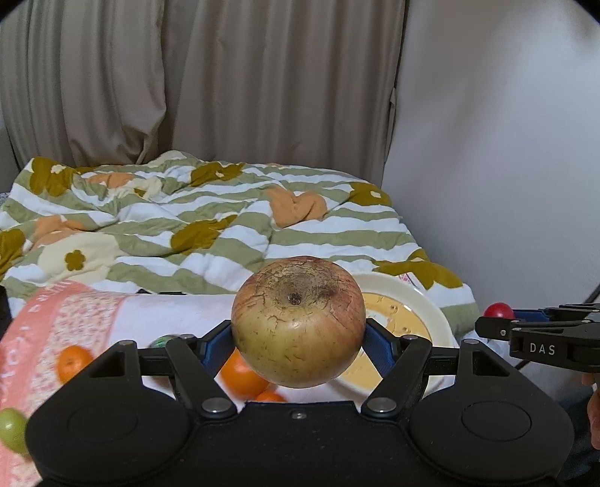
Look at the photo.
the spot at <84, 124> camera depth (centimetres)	92.7
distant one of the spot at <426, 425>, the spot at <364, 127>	spot at <364, 127>
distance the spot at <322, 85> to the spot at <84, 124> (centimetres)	118.5
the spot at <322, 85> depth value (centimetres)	115.6
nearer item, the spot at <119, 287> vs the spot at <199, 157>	spot at <119, 287>
